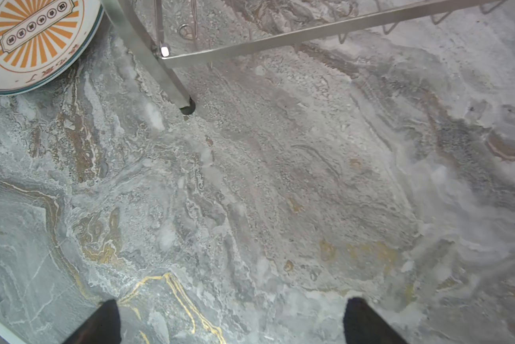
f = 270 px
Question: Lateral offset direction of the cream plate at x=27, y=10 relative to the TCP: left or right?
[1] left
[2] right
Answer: [1]

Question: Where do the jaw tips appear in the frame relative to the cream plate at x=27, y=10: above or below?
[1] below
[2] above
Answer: [1]

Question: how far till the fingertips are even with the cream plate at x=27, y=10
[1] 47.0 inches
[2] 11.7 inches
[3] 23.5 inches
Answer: [2]

